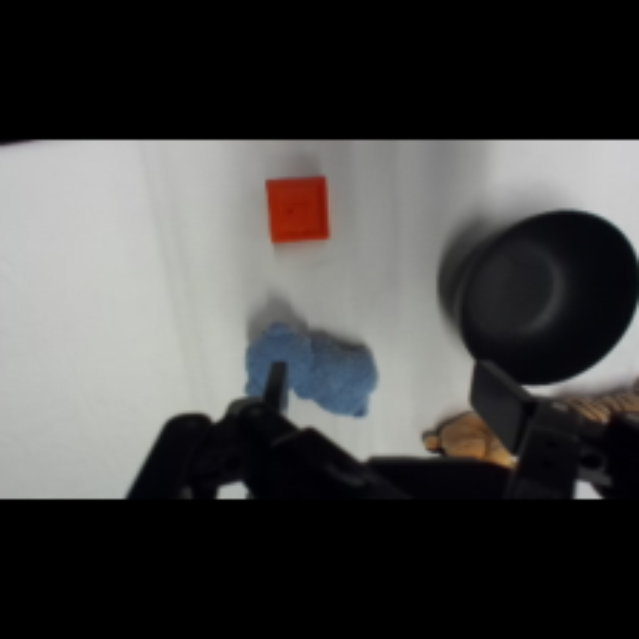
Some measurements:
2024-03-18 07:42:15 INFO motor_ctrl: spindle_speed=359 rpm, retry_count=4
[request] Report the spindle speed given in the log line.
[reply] 359 rpm
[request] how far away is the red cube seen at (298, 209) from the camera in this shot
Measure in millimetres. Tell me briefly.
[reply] The depth is 323 millimetres.
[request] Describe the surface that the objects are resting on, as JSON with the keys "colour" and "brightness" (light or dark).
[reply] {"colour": "white", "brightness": "light"}
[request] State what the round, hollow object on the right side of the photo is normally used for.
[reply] It is normally used for holding food or other small items.
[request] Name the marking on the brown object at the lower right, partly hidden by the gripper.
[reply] Dark stripes
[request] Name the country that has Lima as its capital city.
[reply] Lima is the capital city of Peru.
